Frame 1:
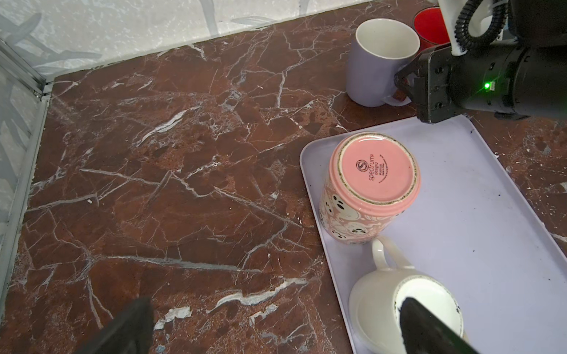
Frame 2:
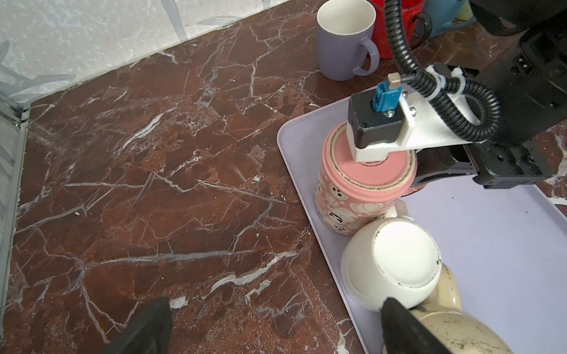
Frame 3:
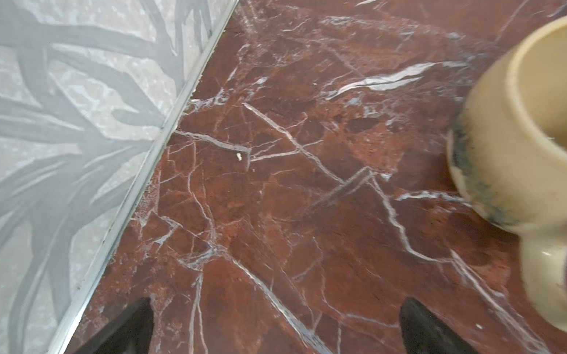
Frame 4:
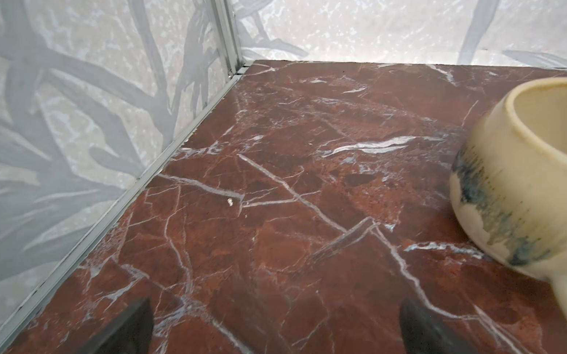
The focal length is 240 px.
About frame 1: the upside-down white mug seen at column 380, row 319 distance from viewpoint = 21.2 centimeters
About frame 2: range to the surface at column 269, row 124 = 40.3 centimeters
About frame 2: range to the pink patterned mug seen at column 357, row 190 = 21.4 centimeters
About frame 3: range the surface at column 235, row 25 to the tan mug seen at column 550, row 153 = 33.9 centimeters
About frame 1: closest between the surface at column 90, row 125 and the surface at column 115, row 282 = The surface at column 115, row 282
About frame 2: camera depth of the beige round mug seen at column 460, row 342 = 19.0 centimeters
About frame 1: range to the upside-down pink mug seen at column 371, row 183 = 23.2 centimeters
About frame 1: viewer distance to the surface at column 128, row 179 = 37.8 centimeters
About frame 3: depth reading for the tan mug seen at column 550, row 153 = 10.1 centimeters
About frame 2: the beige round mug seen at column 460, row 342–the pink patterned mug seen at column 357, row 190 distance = 13.0 centimeters
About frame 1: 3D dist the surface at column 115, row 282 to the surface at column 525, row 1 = 46.6 centimeters
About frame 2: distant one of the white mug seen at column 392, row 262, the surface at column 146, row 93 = The surface at column 146, row 93
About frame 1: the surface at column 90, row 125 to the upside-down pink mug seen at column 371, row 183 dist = 47.8 centimeters
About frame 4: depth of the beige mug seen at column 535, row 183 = 11.8 centimeters
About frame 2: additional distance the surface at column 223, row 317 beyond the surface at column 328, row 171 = 6.0 centimeters
